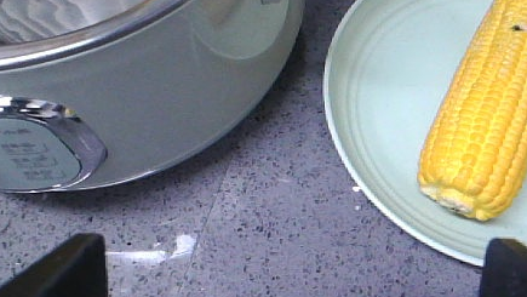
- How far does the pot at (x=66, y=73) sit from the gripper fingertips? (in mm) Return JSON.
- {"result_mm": 143}
